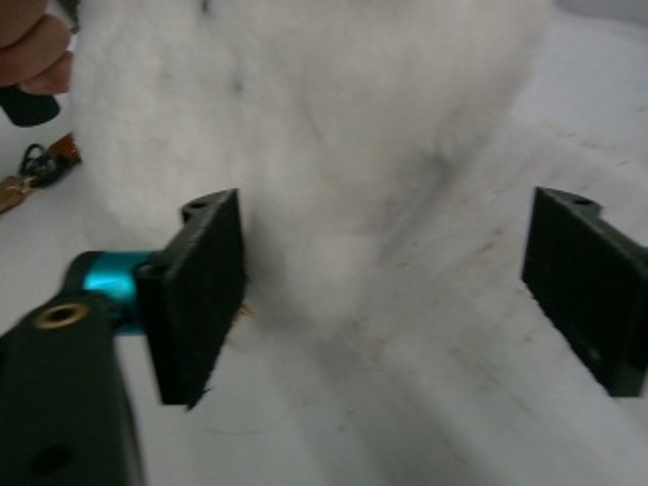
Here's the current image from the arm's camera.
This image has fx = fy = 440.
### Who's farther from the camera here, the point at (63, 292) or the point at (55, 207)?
the point at (55, 207)

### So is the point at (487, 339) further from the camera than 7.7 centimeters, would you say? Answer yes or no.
yes

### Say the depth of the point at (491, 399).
approximately 12.5 centimeters

